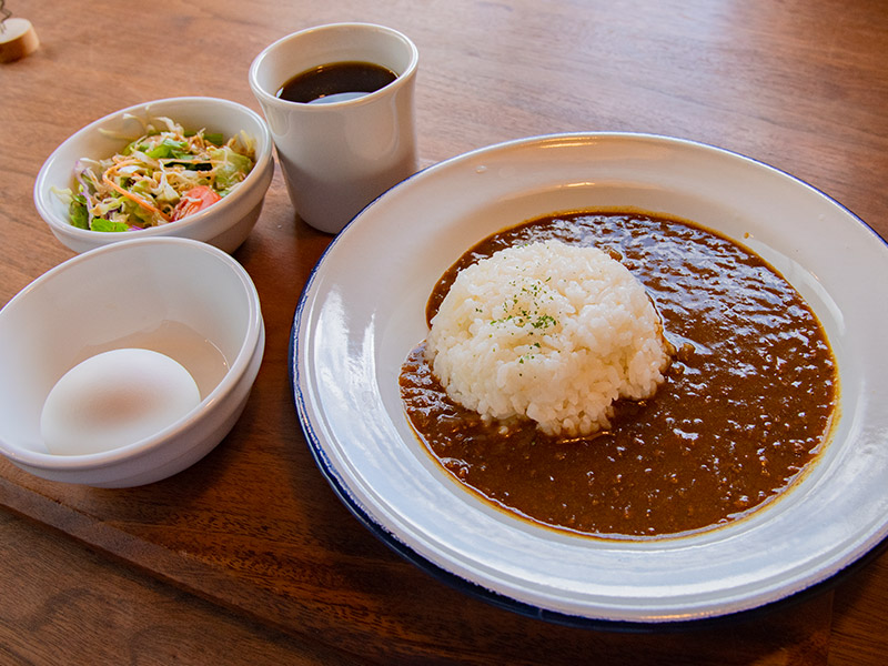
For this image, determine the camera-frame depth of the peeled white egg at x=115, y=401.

332 mm

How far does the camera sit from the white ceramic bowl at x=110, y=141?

434 mm

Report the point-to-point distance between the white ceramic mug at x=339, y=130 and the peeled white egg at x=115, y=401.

141 mm

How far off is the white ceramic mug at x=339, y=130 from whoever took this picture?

389 mm

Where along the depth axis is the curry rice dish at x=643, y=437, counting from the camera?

343 mm

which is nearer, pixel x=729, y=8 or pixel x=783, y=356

pixel x=783, y=356

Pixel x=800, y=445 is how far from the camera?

334 mm

